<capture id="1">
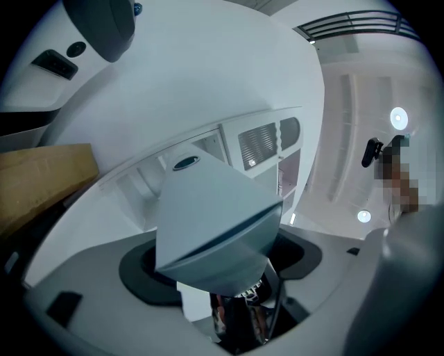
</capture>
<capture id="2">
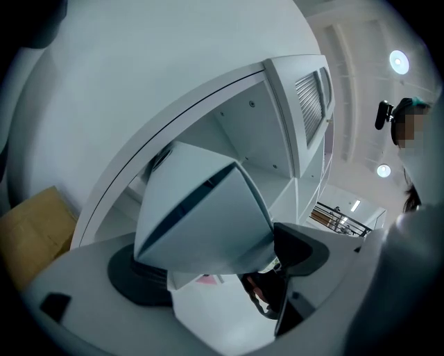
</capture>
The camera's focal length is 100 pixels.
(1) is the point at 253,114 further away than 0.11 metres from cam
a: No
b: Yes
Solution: b
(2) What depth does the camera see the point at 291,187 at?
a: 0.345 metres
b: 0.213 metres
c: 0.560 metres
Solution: a
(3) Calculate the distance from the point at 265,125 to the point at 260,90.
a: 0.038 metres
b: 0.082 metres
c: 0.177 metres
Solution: b
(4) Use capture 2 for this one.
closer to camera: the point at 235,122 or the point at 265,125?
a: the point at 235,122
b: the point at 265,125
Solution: b
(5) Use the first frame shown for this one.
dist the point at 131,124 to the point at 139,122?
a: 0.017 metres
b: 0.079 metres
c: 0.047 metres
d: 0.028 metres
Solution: c
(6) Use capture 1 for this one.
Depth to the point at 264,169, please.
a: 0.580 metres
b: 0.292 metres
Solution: a
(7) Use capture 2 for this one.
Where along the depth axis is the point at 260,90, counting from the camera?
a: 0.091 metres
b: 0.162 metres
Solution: b
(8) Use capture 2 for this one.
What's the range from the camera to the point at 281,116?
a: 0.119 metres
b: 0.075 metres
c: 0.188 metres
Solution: c
